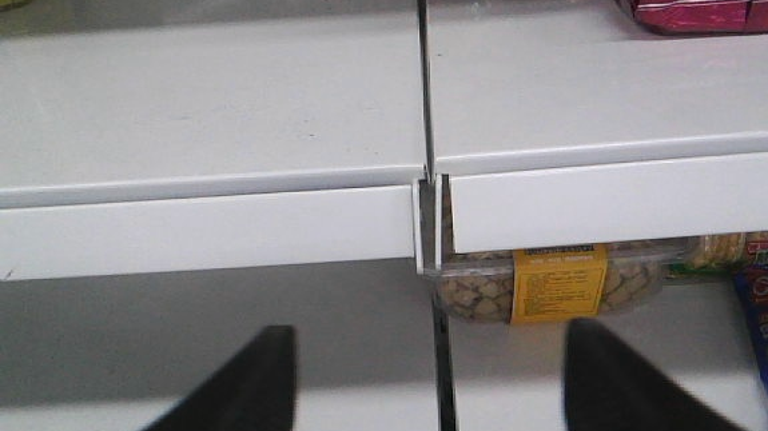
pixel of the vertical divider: (436, 254)
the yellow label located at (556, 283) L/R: Right.
